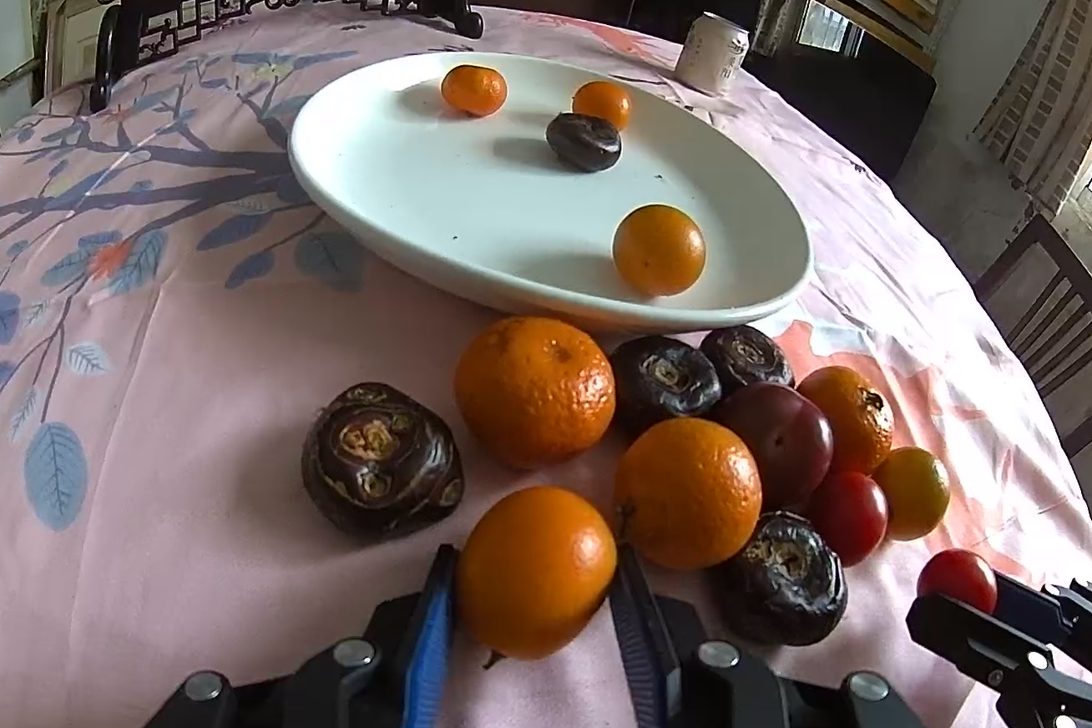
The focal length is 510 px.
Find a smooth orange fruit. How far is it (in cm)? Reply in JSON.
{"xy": [689, 482], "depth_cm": 11.9}
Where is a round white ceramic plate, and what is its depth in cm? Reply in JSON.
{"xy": [471, 203], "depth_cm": 21.0}
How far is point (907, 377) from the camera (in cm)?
22.1
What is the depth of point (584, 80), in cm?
28.7
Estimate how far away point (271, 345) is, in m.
0.154
